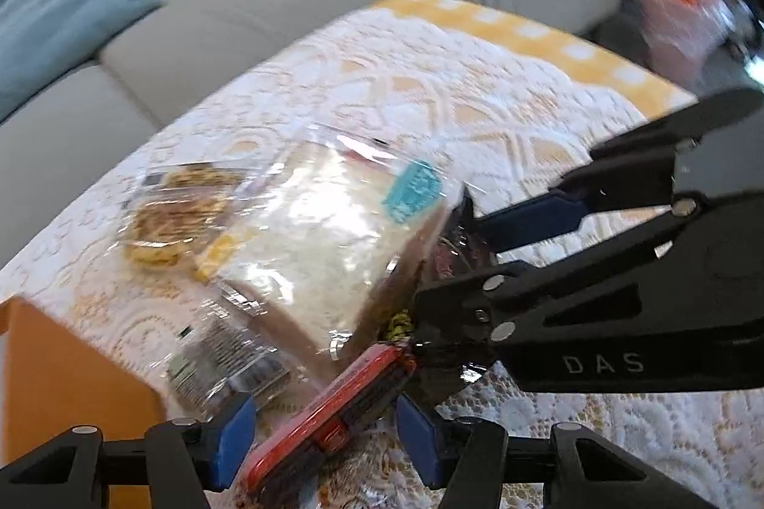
- Next: overall length of the red snack pack. (Unit: inches)
- 3.3 inches.
- I want to know how far the orange box is from the camera. (Unit: inches)
- 5.5 inches.
- distance camera the teal label
(Unit: inches)
- 9.2 inches.
